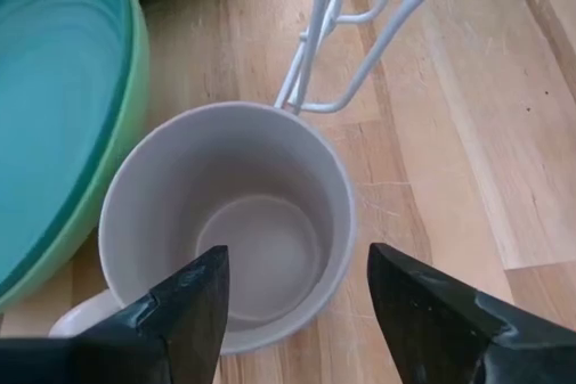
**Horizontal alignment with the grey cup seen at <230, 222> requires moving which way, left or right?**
Left

